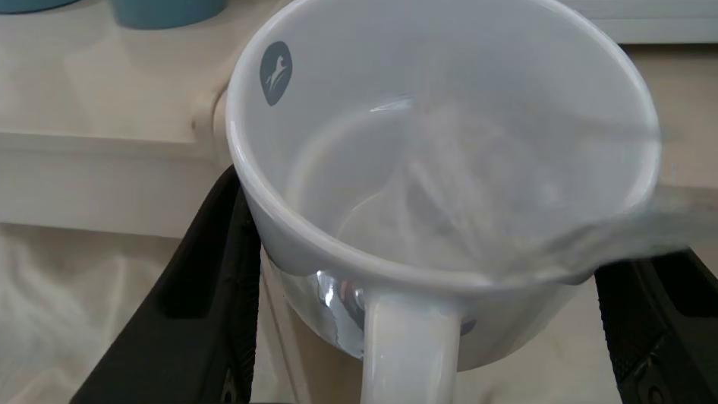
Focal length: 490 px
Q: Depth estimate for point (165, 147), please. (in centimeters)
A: 33.7 cm or so.
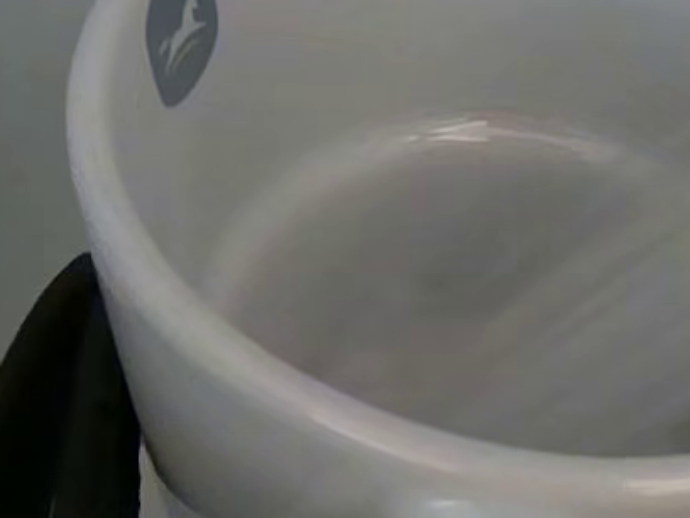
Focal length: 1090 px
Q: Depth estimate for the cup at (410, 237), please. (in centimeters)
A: 13.1 cm or so.
